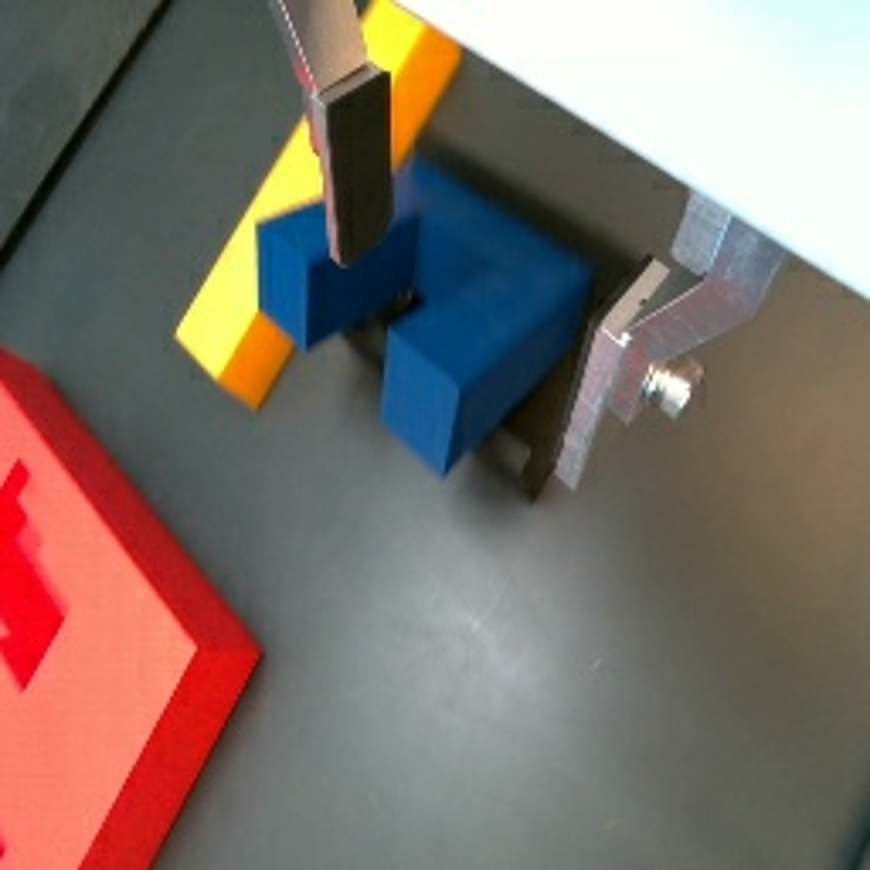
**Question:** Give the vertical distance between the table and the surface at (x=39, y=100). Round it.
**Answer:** 3 centimeters

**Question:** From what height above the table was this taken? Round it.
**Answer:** 24 centimeters

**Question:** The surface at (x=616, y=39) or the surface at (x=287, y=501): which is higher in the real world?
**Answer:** The surface at (x=616, y=39)

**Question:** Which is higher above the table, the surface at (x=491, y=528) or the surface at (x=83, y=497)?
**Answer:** The surface at (x=83, y=497)

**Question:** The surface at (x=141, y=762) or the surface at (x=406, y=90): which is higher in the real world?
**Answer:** The surface at (x=141, y=762)

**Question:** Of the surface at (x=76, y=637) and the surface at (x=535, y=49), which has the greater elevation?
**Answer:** The surface at (x=535, y=49)

